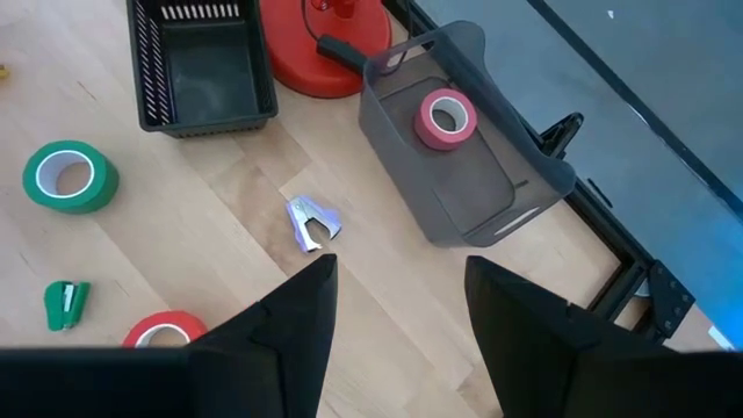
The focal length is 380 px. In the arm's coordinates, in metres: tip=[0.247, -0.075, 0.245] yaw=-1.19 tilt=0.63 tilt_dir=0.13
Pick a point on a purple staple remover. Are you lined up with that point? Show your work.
Purple staple remover: pixel (305, 210)
Spot straight below the gripper: (332, 293)
Offset right in the picture ~ -0.029 m
Offset up in the picture ~ 0.076 m
Picture right, in the arm's axes = (cos(yaw), sin(yaw)) = (cos(-1.19), sin(-1.19)) = (0.372, -0.928)
Picture up, in the arm's axes = (-sin(yaw), cos(yaw)) = (0.928, 0.372)
Move = offset right * picture right + offset up * picture up = -0.029 * (0.372, -0.928) + 0.076 * (0.928, 0.372) = (0.060, 0.055) m
Target = tip + move = (0.247, -0.075) + (0.060, 0.055) = (0.307, -0.020) m
Length of the move = sqrt(0.060**2 + 0.055**2) = 0.081 m
Lined up (within 0.02 m)? 0.081 >= 0.02, so no
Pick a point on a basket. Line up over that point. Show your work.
Basket: pixel (200, 57)
Spot straight below the gripper: (332, 293)
Offset right in the picture ~ -0.144 m
Offset up in the picture ~ 0.237 m
Picture right, in the arm's axes = (cos(yaw), sin(yaw)) = (cos(-1.19), sin(-1.19)) = (0.372, -0.928)
Picture up, in the arm's axes = (-sin(yaw), cos(yaw)) = (0.928, 0.372)
Move = offset right * picture right + offset up * picture up = -0.144 * (0.372, -0.928) + 0.237 * (0.928, 0.372) = (0.166, 0.222) m
Target = tip + move = (0.247, -0.075) + (0.166, 0.222) = (0.413, 0.147) m
Length of the move = sqrt(0.166**2 + 0.222**2) = 0.277 m
Lined up before the move (within 0.02 m)? 0.277 >= 0.02, so no
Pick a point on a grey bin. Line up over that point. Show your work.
Grey bin: pixel (478, 187)
Spot straight below the gripper: (332, 293)
Offset right in the picture ~ 0.160 m
Offset up in the picture ~ 0.116 m
Picture right, in the arm's axes = (cos(yaw), sin(yaw)) = (cos(-1.19), sin(-1.19)) = (0.372, -0.928)
Picture up, in the arm's axes = (-sin(yaw), cos(yaw)) = (0.928, 0.372)
Move = offset right * picture right + offset up * picture up = 0.160 * (0.372, -0.928) + 0.116 * (0.928, 0.372) = (0.167, -0.105) m
Target = tip + move = (0.247, -0.075) + (0.167, -0.105) = (0.414, -0.180) m
Length of the move = sqrt(0.167**2 + (-0.105)**2) = 0.197 m
Lined up before the move (within 0.02 m)? 0.197 >= 0.02, so no
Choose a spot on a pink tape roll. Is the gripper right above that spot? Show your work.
Pink tape roll: pixel (447, 100)
Spot straight below the gripper: (332, 293)
Offset right in the picture ~ 0.116 m
Offset up in the picture ~ 0.203 m
Picture right, in the arm's axes = (cos(yaw), sin(yaw)) = (cos(-1.19), sin(-1.19)) = (0.372, -0.928)
Picture up, in the arm's axes = (-sin(yaw), cos(yaw)) = (0.928, 0.372)
Move = offset right * picture right + offset up * picture up = 0.116 * (0.372, -0.928) + 0.203 * (0.928, 0.372) = (0.232, -0.032) m
Target = tip + move = (0.247, -0.075) + (0.232, -0.032) = (0.479, -0.107) m
Length of the move = sqrt(0.232**2 + (-0.032)**2) = 0.234 m
Lined up (within 0.02 m)? 0.234 >= 0.02, so no
